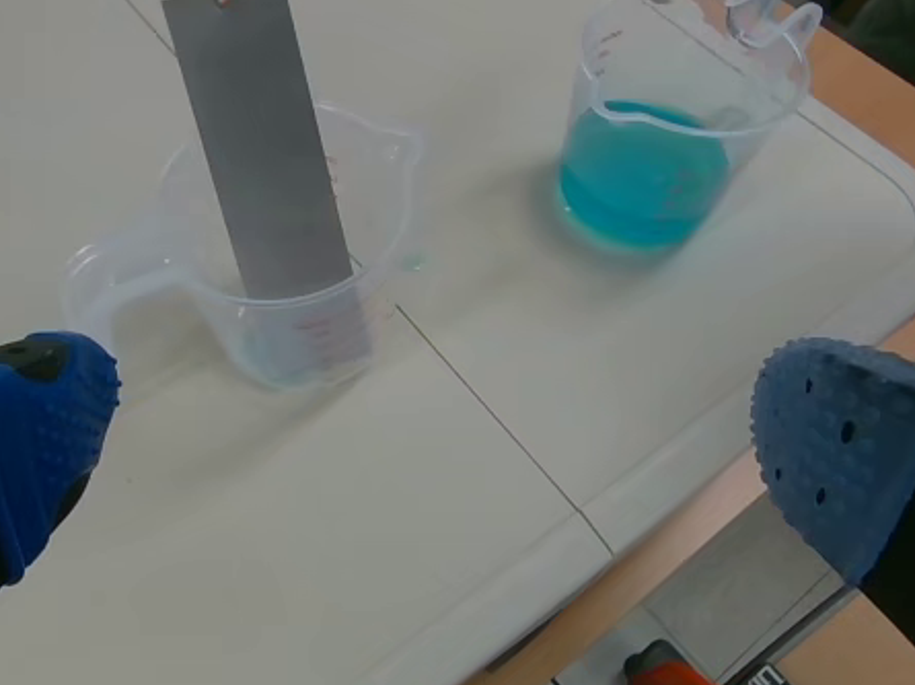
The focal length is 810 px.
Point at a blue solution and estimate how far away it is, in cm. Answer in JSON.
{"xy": [638, 184], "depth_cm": 35.1}
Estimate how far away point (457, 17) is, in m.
0.471
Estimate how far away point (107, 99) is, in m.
0.431
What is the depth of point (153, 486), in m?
0.321
